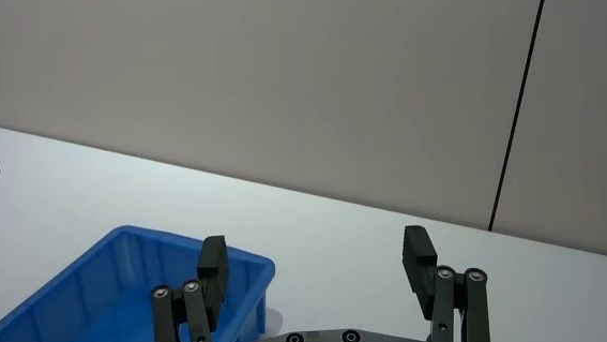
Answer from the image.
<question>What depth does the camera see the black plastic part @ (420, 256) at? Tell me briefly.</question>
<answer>13.7 centimeters, roughly.</answer>
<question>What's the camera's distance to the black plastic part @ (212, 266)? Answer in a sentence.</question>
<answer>It's roughly 13.5 centimeters from the lens.</answer>
